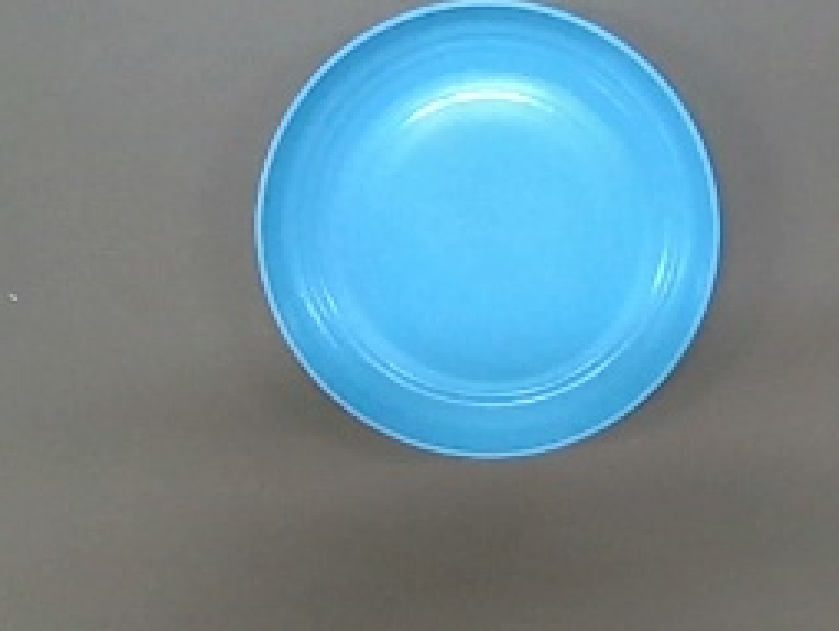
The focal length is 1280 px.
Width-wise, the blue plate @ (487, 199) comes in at 0.20 m.
